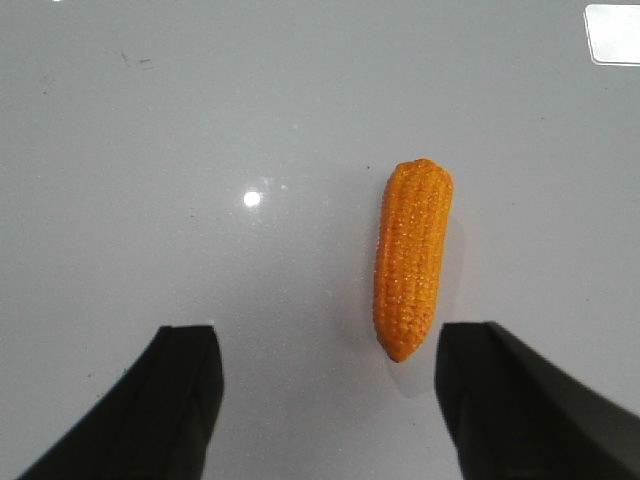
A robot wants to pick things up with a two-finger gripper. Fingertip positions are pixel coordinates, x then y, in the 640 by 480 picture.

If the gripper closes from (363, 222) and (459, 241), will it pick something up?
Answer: Yes

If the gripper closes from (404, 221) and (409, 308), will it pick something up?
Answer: No

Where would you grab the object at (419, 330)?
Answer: [[360, 254], [455, 272]]

